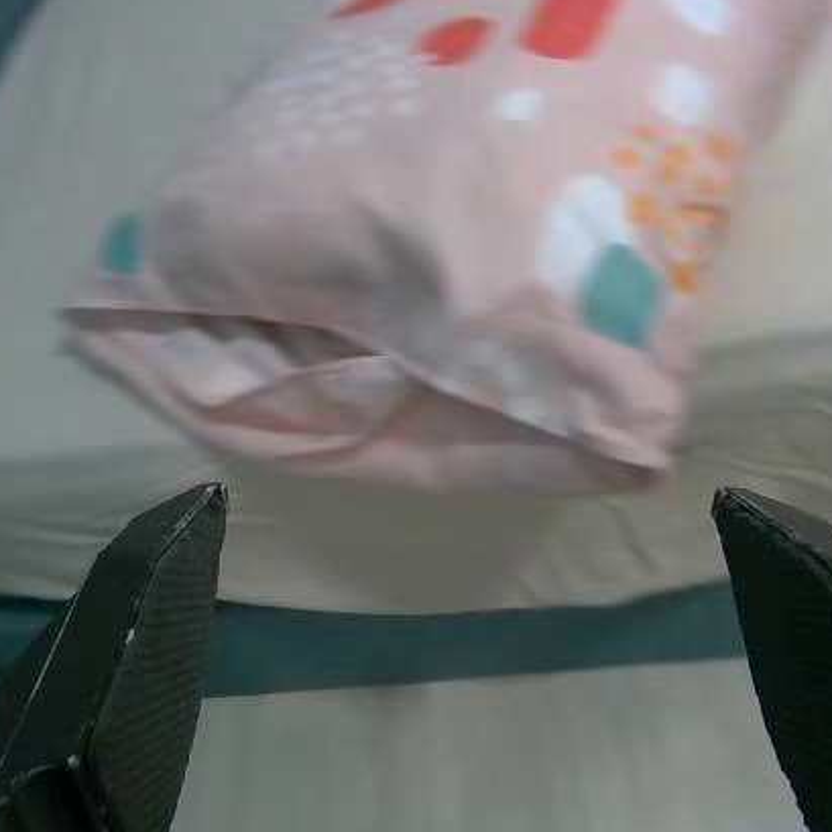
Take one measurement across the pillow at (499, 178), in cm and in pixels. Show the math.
True span: about 32.2 cm
Edge pixels: (242, 97), (713, 246)
Apparent span = sqrt((713 - 242)^2 + (246 - 97)^2) = 494 px
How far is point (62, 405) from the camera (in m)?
0.577
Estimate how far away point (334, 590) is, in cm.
64.6
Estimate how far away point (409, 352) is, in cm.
44.0
